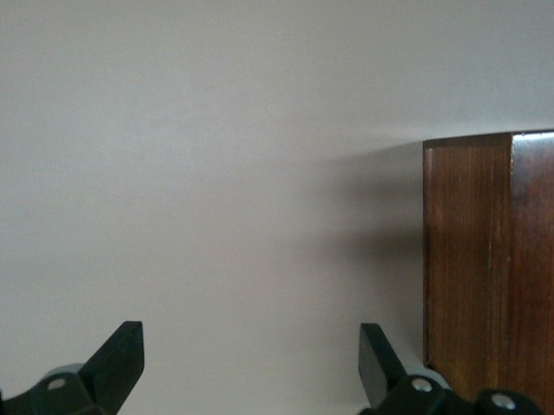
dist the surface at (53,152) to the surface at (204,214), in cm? 25
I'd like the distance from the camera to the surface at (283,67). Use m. 0.52
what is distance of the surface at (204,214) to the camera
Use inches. 22
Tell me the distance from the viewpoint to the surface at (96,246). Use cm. 56
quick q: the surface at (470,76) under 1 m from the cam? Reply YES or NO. YES.
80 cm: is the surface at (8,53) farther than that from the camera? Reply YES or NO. NO.
